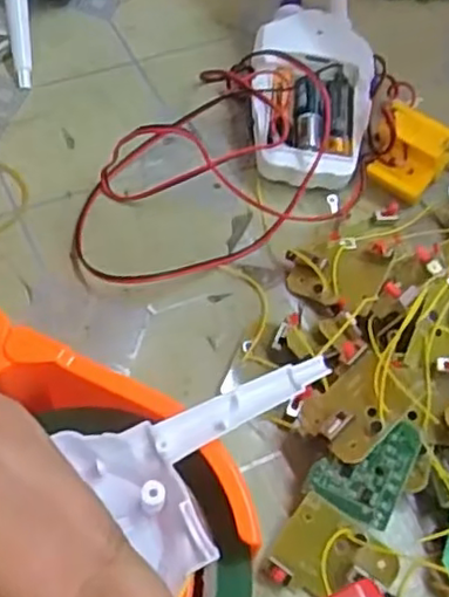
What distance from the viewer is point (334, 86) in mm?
397

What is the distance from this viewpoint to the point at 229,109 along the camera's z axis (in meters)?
0.42

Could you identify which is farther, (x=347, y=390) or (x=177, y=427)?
(x=347, y=390)

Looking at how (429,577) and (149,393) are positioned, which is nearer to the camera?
(149,393)

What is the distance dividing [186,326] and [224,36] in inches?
8.09

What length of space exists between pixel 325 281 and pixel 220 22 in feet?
0.67

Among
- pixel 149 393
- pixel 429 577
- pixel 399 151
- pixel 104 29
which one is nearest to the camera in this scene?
pixel 149 393

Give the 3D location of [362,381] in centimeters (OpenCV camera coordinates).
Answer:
(5.5, 3.3, 30.3)

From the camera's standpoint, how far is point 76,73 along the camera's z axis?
0.43m

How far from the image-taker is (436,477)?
297 mm

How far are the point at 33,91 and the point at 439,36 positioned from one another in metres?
0.25

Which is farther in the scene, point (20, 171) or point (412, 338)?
point (20, 171)

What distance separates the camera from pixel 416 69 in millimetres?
456

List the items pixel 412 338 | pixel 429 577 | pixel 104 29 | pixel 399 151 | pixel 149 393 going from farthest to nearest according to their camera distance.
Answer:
pixel 104 29, pixel 399 151, pixel 412 338, pixel 429 577, pixel 149 393

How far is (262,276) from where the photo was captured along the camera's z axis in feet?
1.17

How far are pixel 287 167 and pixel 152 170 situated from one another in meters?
0.07

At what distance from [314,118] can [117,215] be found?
112 millimetres

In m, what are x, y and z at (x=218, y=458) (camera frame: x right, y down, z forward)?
(-0.002, 0.048, 0.229)

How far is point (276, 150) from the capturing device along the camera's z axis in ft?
1.22

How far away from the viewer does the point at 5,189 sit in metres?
0.37

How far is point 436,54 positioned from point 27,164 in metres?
0.26

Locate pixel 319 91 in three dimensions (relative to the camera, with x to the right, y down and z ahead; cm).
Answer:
(4.9, -10.7, 39.2)

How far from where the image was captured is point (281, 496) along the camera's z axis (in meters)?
0.30
